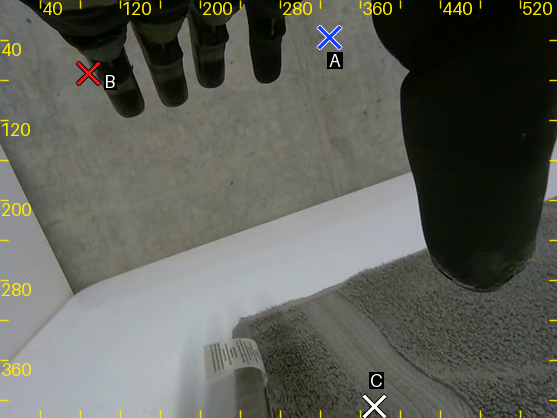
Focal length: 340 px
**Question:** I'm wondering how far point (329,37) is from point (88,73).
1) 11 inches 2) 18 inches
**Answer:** 2) 18 inches

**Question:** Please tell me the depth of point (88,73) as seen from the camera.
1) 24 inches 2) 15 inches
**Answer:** 1) 24 inches

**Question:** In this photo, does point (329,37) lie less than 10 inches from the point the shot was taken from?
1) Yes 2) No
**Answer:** 2) No

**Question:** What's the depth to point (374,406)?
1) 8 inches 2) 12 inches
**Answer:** 1) 8 inches

